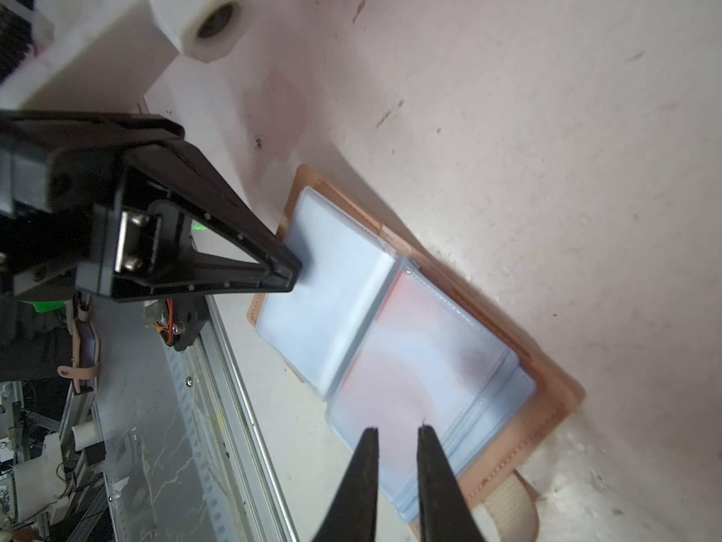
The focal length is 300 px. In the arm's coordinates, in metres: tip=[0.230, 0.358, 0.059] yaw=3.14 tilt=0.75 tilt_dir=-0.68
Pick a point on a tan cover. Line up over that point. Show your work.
Tan cover: pixel (557, 398)
Where the gripper would land: (446, 400)
Offset right in the image: about 0.040 m
Offset up in the image: about 0.008 m
Image right, in the arm's axes = (cos(yaw), sin(yaw)) = (cos(3.14), sin(3.14)) = (-1.000, 0.002)
Image up, in the arm's axes = (-sin(yaw), cos(yaw)) = (-0.002, -1.000)
Move = offset right * image right + offset up * image up = 0.040 * (-1.000, 0.002) + 0.008 * (-0.002, -1.000) = (-0.040, -0.008) m
New position = tip + move = (0.230, 0.358) + (-0.040, -0.008) = (0.190, 0.350) m
Length of the move = sqrt((-0.040)^2 + (-0.008)^2) = 0.041 m
Already lined up (within 0.02 m)? 0.041 >= 0.02, so no
